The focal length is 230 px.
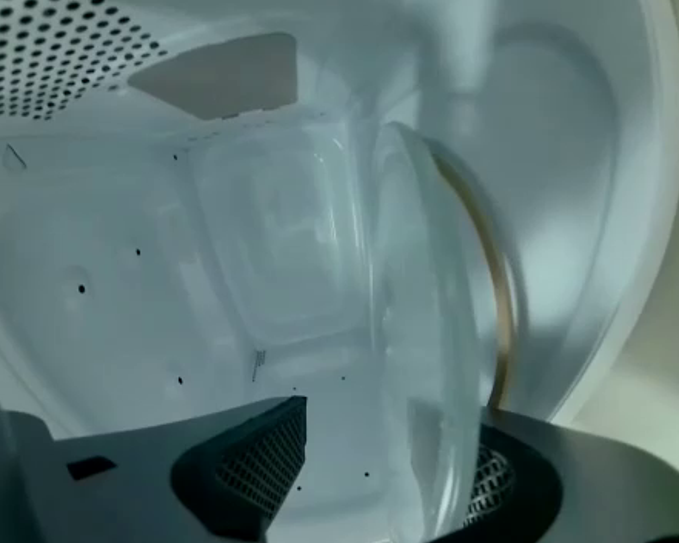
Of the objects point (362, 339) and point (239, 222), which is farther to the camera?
point (362, 339)

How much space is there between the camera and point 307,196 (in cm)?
25.6

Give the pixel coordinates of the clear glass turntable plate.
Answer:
[424,309]

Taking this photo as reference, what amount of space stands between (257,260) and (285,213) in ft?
0.23

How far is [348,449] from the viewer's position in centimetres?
19.2

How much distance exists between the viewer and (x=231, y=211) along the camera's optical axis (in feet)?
0.84

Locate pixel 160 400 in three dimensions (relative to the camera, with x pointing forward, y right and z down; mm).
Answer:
(164, -161, 110)

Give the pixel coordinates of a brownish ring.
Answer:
(499, 297)

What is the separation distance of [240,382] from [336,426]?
5.75 inches

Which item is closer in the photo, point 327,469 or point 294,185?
point 327,469

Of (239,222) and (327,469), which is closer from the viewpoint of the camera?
(327,469)

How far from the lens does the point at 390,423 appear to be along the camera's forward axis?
0.21 metres

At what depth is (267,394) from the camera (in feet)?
0.91

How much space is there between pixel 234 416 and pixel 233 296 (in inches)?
10.14

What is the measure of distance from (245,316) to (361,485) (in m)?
0.25

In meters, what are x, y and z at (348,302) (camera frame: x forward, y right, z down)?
(0.321, 0.013, 0.043)

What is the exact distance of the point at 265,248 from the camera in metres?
0.28

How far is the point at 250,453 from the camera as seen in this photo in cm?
5.6

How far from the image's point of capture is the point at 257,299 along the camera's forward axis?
12.26 inches
